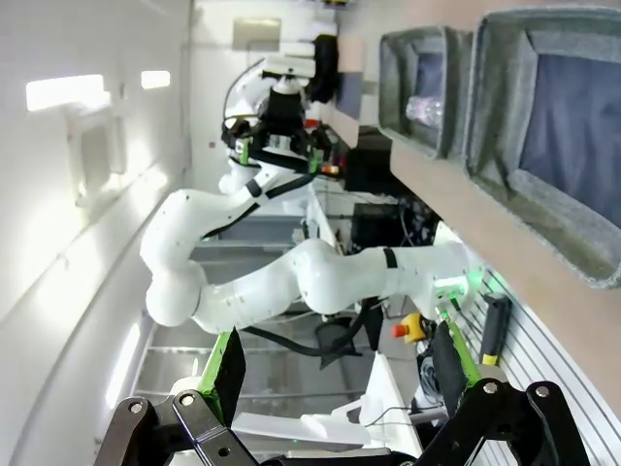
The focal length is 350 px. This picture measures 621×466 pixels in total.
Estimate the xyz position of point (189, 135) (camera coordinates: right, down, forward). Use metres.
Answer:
(-1.972, -1.725, 5.445)

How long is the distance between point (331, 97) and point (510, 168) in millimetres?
1938

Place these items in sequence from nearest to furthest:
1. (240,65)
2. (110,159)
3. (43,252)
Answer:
(43,252) → (110,159) → (240,65)

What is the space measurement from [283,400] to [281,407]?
0.248 ft

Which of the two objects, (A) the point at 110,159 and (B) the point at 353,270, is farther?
(A) the point at 110,159

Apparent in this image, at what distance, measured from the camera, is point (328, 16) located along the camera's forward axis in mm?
4964

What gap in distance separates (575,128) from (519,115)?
0.098 m

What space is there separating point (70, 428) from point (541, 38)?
111.34 inches

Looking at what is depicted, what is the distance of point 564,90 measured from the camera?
303mm

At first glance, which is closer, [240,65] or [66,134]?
[66,134]

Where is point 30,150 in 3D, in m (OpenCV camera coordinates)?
(-1.707, -0.549, 1.640)

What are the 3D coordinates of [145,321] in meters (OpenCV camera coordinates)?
(-1.748, 0.855, 3.436)

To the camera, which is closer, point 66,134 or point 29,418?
point 29,418

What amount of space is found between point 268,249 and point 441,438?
5.008m

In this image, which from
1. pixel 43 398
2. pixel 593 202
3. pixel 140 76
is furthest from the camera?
pixel 140 76

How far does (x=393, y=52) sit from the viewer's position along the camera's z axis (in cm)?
68.0

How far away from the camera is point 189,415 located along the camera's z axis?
0.098 meters

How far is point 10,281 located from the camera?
1445 millimetres

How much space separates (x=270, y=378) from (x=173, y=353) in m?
1.014

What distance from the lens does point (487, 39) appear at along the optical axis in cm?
35.1

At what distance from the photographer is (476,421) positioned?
0.084m

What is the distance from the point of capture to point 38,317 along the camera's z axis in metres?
1.678

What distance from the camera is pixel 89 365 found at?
7.335 ft
